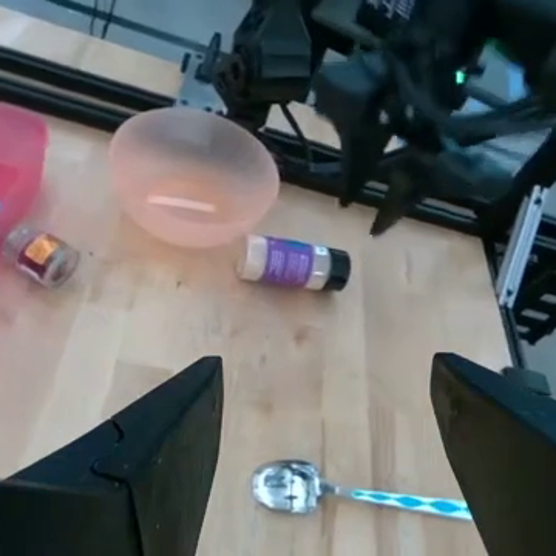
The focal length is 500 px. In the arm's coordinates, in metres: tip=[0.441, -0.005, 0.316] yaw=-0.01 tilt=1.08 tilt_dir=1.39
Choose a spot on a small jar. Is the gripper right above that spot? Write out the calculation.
Small jar: pixel (289, 263)
Going straight down, the gripper lands: below the image
Offset right in the image ≈ 0.084 m
Offset up in the image ≈ 0.285 m
Image right, in the arm's axes = (cos(yaw), sin(yaw)) = (cos(-0.01), sin(-0.01)) = (1.000, -0.010)
Image up, in the arm's axes = (-sin(yaw), cos(yaw)) = (0.010, 1.000)
Move = offset right × image right + offset up × image up = 0.084 × (1.000, -0.010) + 0.285 × (0.010, 1.000) = (0.087, 0.284) m
New position = tip + move = (0.441, -0.005) + (0.087, 0.284) = (0.528, 0.279) m
Distance to move = √(0.087² + 0.284²) = 0.297 m
Lined up (within 0.02 m)? 0.297 ≥ 0.02, so no
